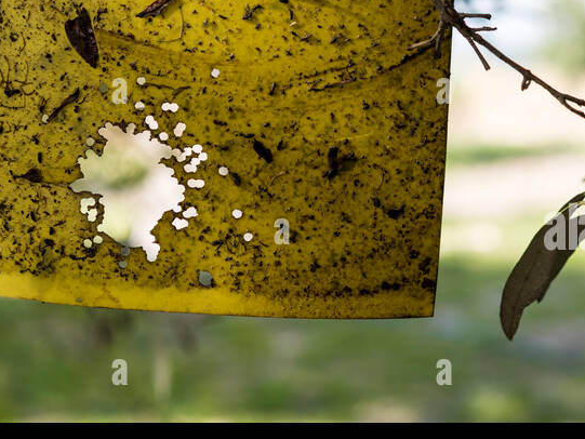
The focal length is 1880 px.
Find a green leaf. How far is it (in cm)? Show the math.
Pixel: (540, 266)
Edges: (503, 334), (577, 214)
Apparent size = √((577 - 503)² + (334 - 214)²) = 141 px
Actual size ≈ 5.2 cm
Distance from the camera = focal length · actual size / apparent size = 1880 · 5.2 / 141 = 69.3 cm
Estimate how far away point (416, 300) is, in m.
0.658
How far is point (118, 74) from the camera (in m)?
0.653
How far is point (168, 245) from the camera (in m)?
0.646
